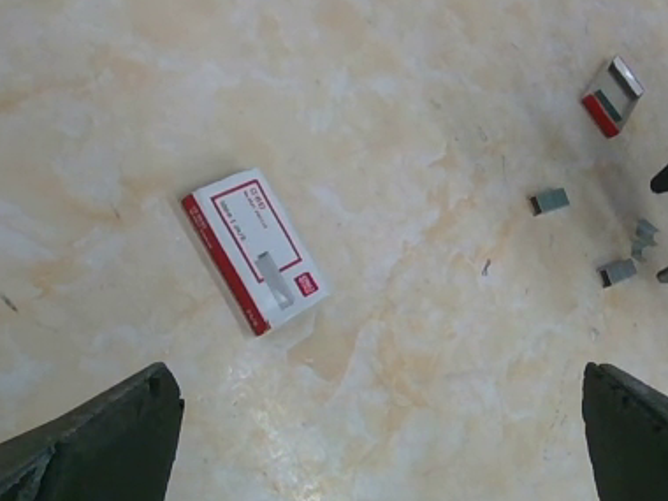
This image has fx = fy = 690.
The surface at 503,361 appears at a camera distance of 38 cm.
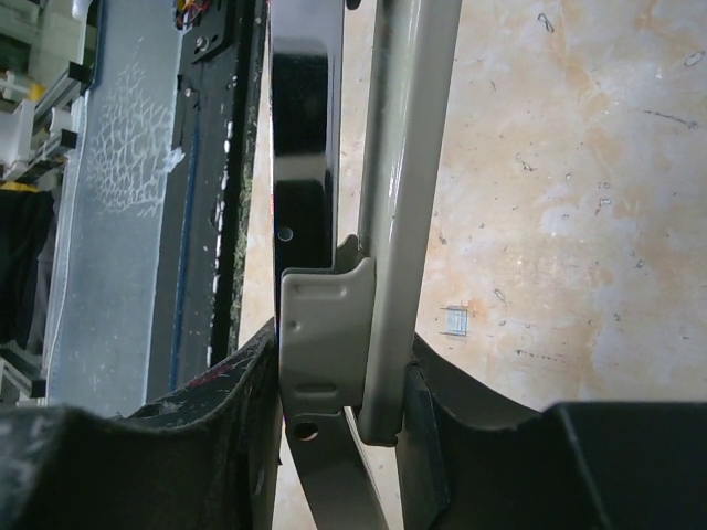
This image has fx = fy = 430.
The surface at 349,340 appears at a camera distance of 10 cm.
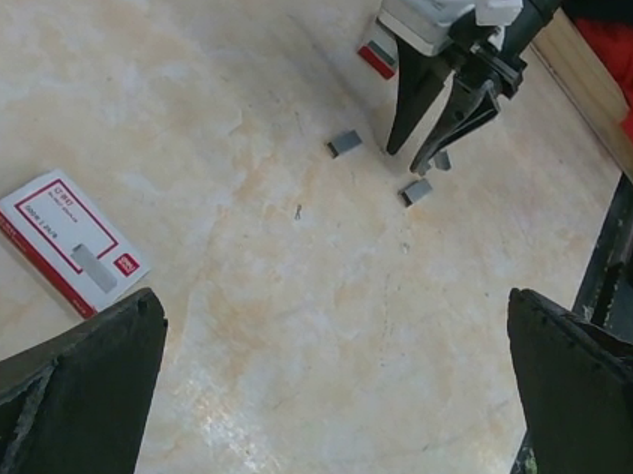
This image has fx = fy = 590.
The surface at 2,258 appears at a camera distance of 27 cm.
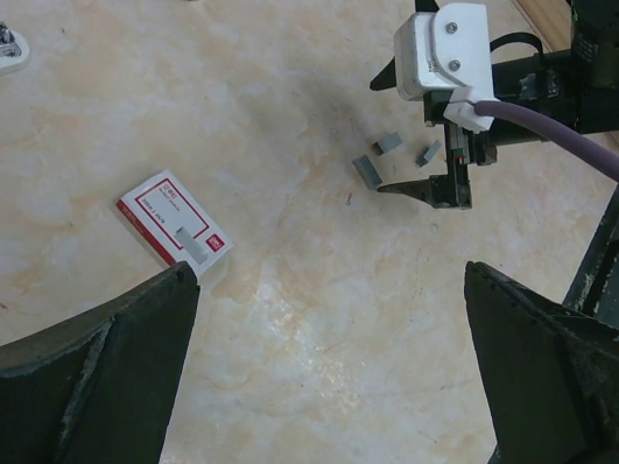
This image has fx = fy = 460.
The surface at 62,170 appears at a camera distance of 28 cm.
